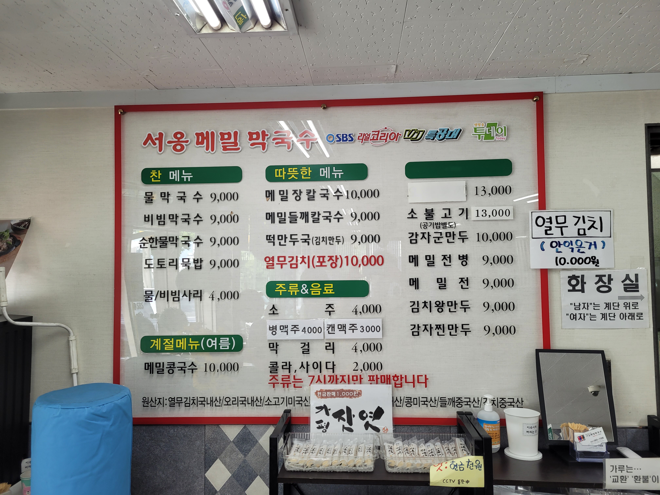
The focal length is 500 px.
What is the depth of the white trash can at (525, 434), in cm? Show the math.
Opposite edges: (522, 407), (522, 459)
Real span ≈ 18.1 cm
Apparent span = 459 - 407 = 52 px
Depth = focal length * real span / apparent span = 500 * 18.1 / 52 = 174.0 cm
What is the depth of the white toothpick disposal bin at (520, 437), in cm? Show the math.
Opposite edges: (522, 407), (522, 459)
Real span ≈ 18.0 cm
Apparent span = 459 - 407 = 52 px
Depth = focal length * real span / apparent span = 500 * 18.0 / 52 = 173.1 cm
